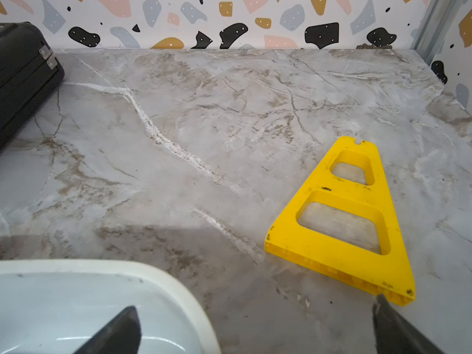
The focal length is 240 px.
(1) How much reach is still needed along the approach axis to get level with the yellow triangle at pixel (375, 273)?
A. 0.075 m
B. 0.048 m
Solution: B. 0.048 m
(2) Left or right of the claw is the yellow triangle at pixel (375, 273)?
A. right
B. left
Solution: A. right
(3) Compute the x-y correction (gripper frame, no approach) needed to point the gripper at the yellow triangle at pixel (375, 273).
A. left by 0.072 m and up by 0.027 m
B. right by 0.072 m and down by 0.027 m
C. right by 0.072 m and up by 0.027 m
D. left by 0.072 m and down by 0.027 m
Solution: B. right by 0.072 m and down by 0.027 m
